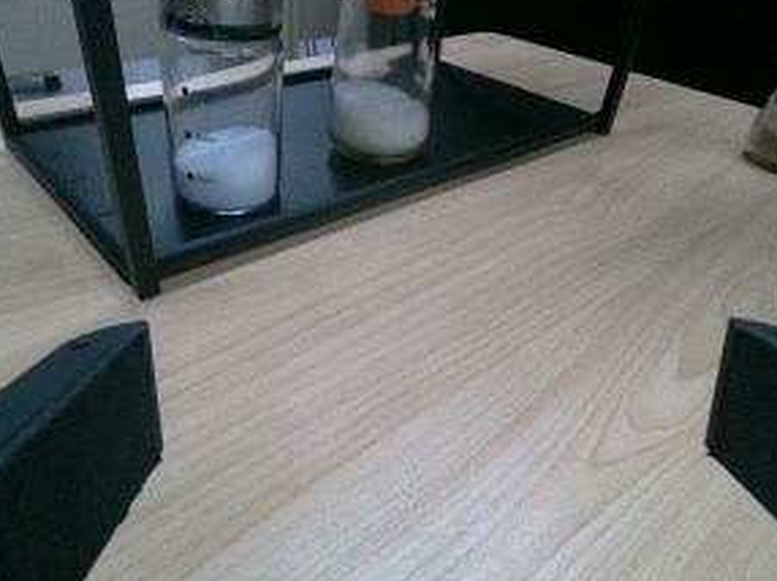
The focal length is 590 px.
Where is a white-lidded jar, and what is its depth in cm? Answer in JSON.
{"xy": [384, 47], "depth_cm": 33.6}
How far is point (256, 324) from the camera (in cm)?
25.3
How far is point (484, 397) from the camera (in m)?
0.23
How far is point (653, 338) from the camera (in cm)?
26.5
